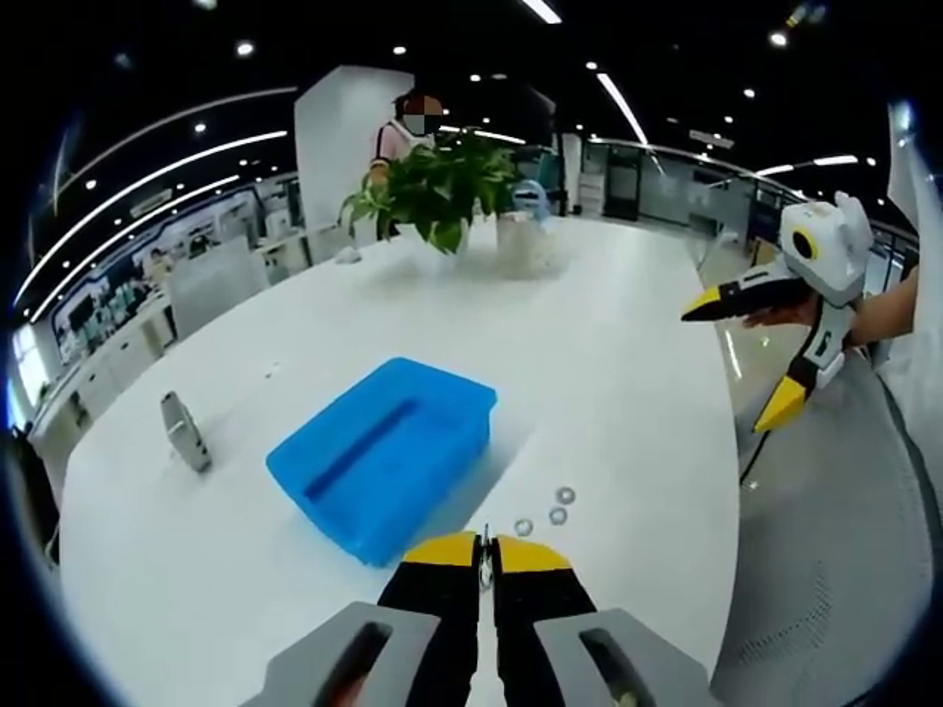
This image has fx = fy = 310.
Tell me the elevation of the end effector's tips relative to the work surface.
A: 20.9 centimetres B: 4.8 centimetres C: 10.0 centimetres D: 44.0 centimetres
C
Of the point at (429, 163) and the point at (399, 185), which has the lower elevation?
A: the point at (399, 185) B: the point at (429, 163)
A
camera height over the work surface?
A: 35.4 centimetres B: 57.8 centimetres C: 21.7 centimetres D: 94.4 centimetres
C
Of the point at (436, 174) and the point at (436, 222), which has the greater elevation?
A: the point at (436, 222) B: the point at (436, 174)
B
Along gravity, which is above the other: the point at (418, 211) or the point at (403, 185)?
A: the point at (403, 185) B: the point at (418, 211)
A
